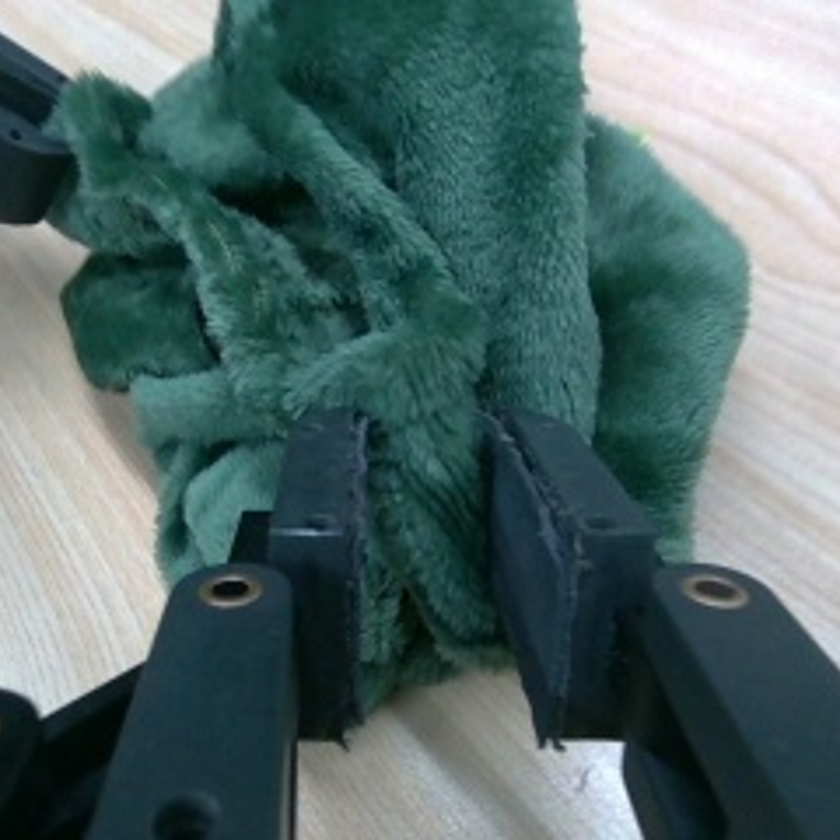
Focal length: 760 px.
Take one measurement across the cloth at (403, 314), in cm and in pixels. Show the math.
Real span ≈ 11.3 cm
Endpoints: (139, 418), (697, 200)
Span in the image = sqrt((697 - 139)^2 + (418 - 200)^2) = 599 px
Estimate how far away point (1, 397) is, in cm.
20.7
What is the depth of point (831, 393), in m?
0.158
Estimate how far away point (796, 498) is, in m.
0.148
